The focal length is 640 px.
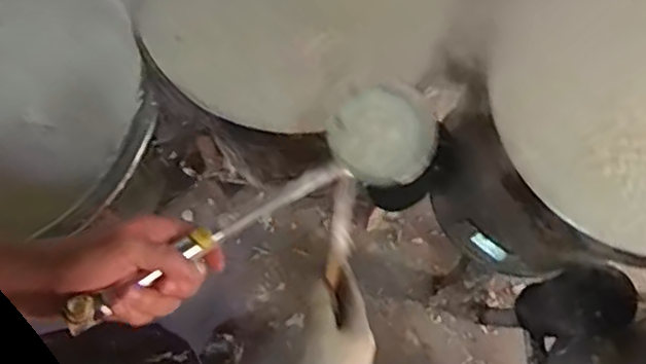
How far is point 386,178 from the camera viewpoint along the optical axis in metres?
0.578

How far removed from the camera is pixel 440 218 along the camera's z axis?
1.185 metres

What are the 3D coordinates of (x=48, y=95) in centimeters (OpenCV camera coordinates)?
(-43.6, -13.8, 101.0)

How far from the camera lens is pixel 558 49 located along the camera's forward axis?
0.771 meters

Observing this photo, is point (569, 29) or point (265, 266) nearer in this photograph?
point (569, 29)

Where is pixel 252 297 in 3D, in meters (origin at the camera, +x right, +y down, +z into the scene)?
(-0.168, 0.276, 1.515)

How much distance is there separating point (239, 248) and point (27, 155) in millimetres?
652

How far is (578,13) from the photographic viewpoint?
777mm

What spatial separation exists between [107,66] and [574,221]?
0.719 m

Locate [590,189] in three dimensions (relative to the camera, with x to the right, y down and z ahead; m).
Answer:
(0.298, 0.009, 0.708)

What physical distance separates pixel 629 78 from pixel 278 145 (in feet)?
1.369

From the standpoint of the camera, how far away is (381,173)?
0.578m

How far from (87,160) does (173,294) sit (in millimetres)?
666

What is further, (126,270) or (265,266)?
(265,266)

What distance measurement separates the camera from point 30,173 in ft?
3.356

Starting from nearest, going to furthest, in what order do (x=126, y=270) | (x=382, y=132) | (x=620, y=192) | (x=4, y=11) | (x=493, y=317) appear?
(x=126, y=270)
(x=382, y=132)
(x=620, y=192)
(x=4, y=11)
(x=493, y=317)

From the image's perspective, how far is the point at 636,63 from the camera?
0.741 m

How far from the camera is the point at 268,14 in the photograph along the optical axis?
0.718m

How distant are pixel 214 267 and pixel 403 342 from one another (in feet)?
3.725

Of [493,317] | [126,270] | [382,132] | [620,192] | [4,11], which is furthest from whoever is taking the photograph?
[493,317]

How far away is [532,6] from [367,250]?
2.761 feet

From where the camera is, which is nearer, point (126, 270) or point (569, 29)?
point (126, 270)

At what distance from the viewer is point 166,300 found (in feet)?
1.436
